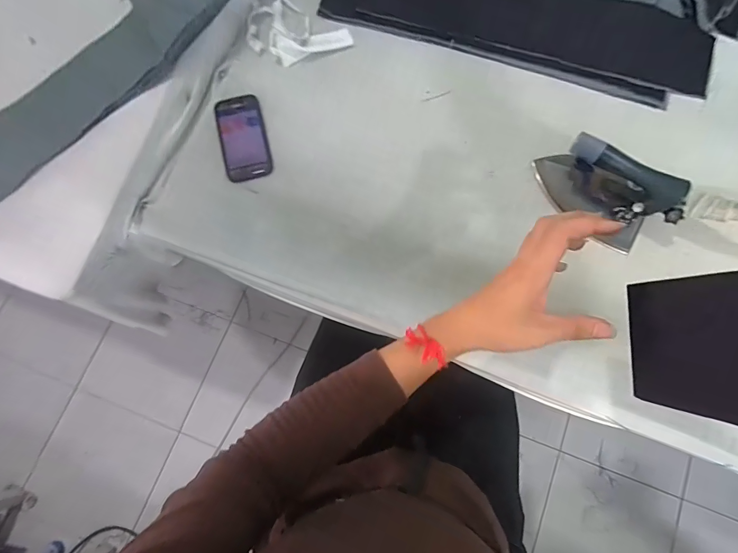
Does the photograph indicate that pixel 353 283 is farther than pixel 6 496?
No

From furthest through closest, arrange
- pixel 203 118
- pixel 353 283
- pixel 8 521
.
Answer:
1. pixel 8 521
2. pixel 203 118
3. pixel 353 283

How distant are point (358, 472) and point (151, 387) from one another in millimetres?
1487

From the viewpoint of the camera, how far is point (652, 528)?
3.968ft

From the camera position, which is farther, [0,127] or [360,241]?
[0,127]

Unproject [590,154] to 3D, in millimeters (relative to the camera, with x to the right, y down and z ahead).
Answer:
(315, -172, 543)

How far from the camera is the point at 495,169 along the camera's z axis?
0.625 m

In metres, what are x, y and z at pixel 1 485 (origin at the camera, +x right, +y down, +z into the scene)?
(-1.262, 0.722, 1.365)

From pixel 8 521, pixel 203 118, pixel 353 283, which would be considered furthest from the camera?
pixel 8 521

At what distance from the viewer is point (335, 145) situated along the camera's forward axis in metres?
0.664

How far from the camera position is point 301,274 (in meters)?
0.625

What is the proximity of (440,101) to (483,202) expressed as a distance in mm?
201

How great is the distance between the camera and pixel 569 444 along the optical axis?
1.288 m

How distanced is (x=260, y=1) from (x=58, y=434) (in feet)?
5.312

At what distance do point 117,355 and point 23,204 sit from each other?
1104mm

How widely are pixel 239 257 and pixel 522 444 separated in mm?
1166

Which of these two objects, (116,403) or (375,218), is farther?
(116,403)

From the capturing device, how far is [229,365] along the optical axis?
55.83 inches

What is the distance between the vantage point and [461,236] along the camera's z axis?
2.033 ft

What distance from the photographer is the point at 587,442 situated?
1.285 meters

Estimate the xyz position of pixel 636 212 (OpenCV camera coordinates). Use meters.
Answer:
(0.387, -0.092, 0.549)

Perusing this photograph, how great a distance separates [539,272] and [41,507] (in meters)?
1.918

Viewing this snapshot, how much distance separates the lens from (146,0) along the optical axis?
2.216 ft
